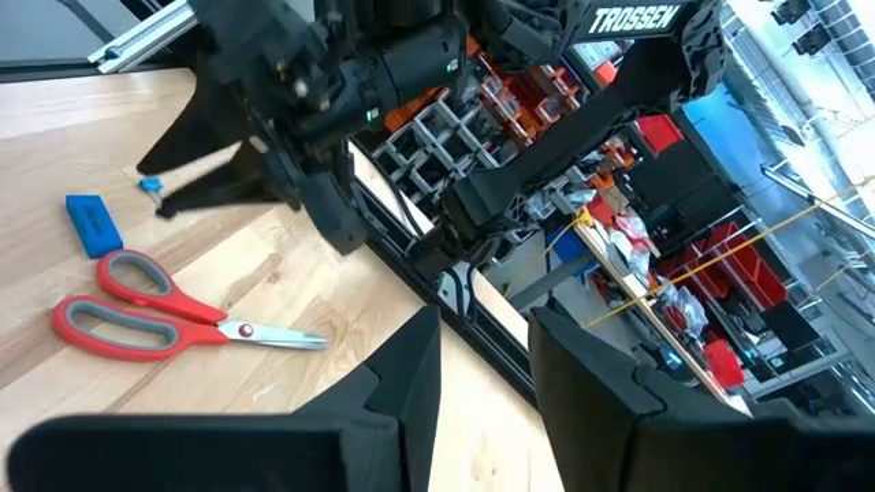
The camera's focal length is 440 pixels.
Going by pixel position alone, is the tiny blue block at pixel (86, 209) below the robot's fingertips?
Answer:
No.
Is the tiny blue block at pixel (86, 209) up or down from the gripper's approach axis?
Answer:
In the end effector's frame, pointing straight at the tiny blue block at pixel (86, 209) requires the gripper to move down.
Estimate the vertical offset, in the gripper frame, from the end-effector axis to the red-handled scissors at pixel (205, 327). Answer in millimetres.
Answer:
The up/down offset of the red-handled scissors at pixel (205, 327) from the tool axis, in the end effector's frame, is 112 millimetres down.
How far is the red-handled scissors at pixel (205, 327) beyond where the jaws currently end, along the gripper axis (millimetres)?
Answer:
The forward offset of the red-handled scissors at pixel (205, 327) from the gripper's fingertips along the approach axis is 185 millimetres.
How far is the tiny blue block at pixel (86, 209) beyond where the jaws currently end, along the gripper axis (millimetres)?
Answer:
The forward offset of the tiny blue block at pixel (86, 209) from the gripper's fingertips along the approach axis is 197 millimetres.
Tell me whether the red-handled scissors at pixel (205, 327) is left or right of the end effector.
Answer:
Relative to the end effector, the red-handled scissors at pixel (205, 327) falls on the left.
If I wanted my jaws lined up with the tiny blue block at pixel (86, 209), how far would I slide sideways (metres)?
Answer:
Laterally, the tiny blue block at pixel (86, 209) lies away from the gripper tips by 0.257 metres left.
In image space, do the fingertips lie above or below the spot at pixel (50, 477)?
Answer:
The fingertips appear above the spot at pixel (50, 477) in the picture.
